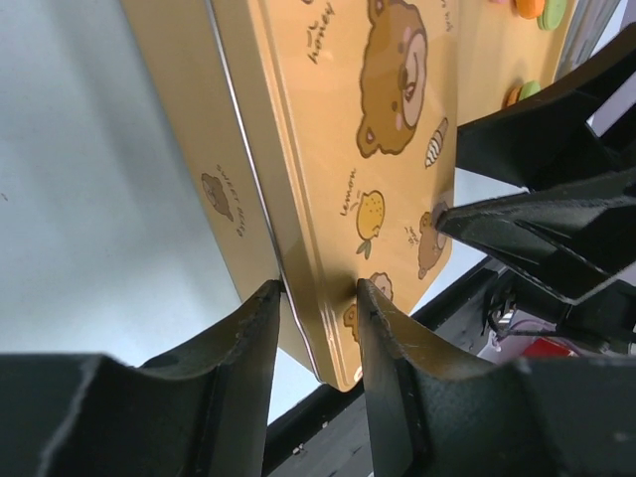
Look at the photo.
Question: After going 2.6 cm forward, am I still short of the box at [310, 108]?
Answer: no

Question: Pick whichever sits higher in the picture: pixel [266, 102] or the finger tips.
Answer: pixel [266, 102]

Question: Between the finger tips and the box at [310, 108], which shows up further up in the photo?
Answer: the box at [310, 108]

